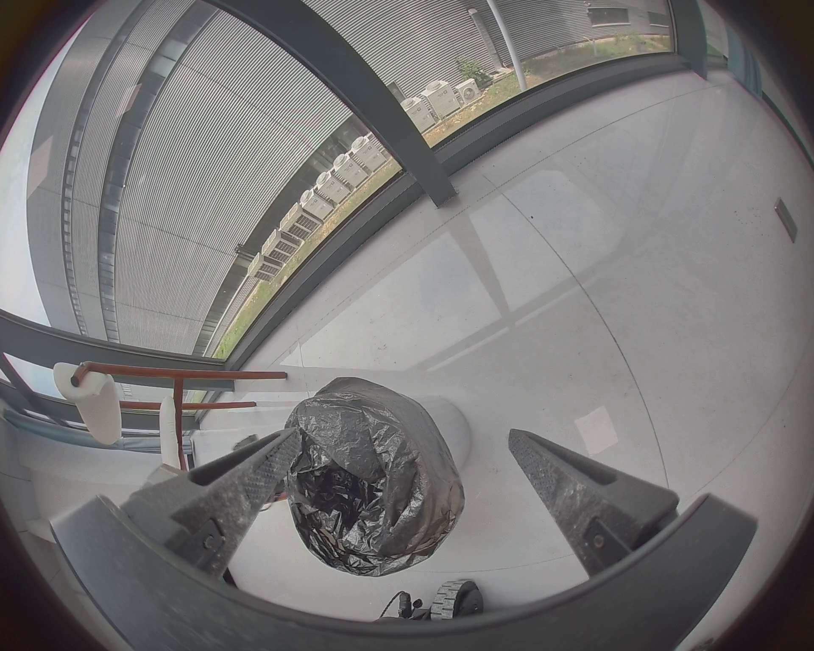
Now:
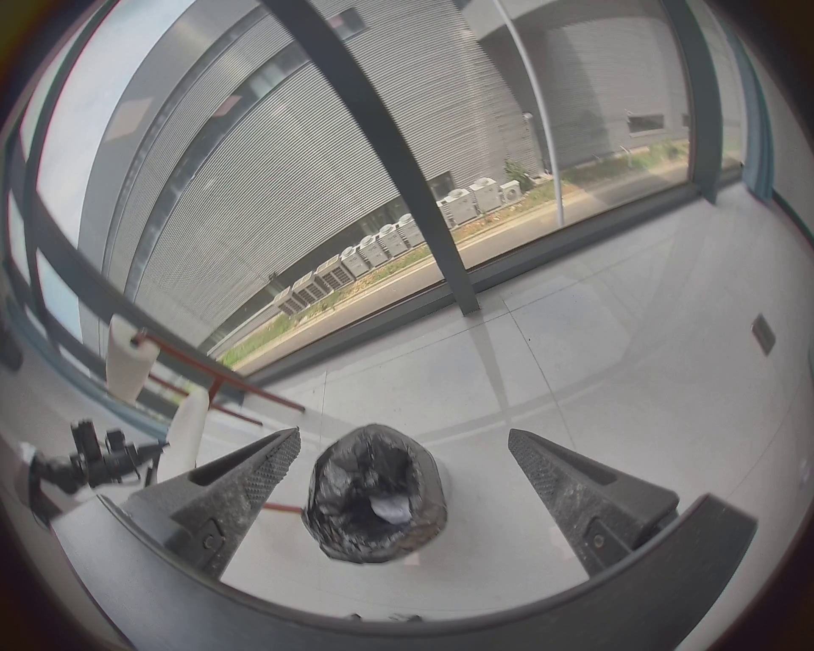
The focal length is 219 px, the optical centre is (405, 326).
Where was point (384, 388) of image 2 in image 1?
[361, 324]
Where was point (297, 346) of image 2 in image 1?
[260, 307]
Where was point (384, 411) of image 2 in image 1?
[368, 352]
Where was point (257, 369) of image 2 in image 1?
[234, 347]
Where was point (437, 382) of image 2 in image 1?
[422, 298]
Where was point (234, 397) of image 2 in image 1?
[226, 386]
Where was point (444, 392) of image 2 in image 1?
[434, 309]
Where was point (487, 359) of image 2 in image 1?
[481, 253]
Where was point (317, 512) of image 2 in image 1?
[303, 512]
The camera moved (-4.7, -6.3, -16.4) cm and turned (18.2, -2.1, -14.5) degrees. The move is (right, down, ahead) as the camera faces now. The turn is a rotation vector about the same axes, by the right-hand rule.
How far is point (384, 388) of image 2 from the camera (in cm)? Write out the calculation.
Match in image 1: (361, 324)
Lens distortion: small
Without the rotation = (361, 324) rotated by (-18.2, 2.1, 14.5) degrees = (361, 384)
Parallax in x = 361 - 384 = -23 px
Pixels from centre = 361 - 405 = -44 px
Depth = (focal length * move right - pixels from centre * move ahead) / parallax = (219 * (-4.7) - (-44) * (-16.4)) / (-23) = (-1029.3 - 721.6) / (-23) = -1750.9 / (-23) = 76.1 cm
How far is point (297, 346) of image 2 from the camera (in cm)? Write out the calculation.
Match in image 1: (260, 307)
Lens distortion: too large to triangulate
Depth by eye: about 104.3 cm
